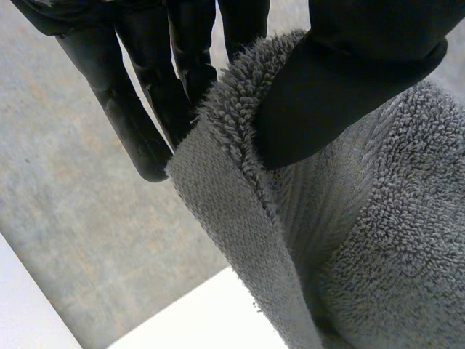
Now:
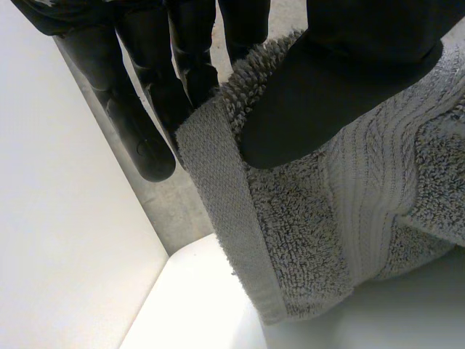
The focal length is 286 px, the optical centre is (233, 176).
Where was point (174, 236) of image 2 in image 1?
[95, 338]
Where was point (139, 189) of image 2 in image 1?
[55, 296]
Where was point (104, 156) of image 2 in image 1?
[13, 273]
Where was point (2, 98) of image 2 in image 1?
out of view
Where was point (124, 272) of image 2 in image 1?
out of view
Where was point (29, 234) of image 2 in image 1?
out of view
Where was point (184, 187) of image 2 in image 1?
[104, 287]
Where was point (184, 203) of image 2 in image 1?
[105, 303]
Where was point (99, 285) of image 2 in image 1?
out of view
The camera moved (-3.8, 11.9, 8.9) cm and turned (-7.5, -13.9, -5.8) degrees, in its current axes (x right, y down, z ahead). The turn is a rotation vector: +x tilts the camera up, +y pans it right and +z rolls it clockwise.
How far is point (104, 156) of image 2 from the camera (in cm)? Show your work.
Same point in image 1: (13, 273)
Lens distortion: small
With the camera's turn undone = (13, 273) rotated by (7.5, 13.9, 5.8) degrees = (107, 207)
Shift in y = 207 − 156 = 51 px
Pixels from centre = 207 − 176 = 31 px
Depth = (focal length × move down − pixels from centre × move ahead) / shift = (286 × 11.9 − 31 × 8.9) / 51 = (3403.4 − 275.9) / 51 = 3127.5 / 51 = 61.3 cm
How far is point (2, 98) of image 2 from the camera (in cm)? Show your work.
Same point in image 1: out of view, so can't triangulate
Depth by eye ≈ 40.5 cm
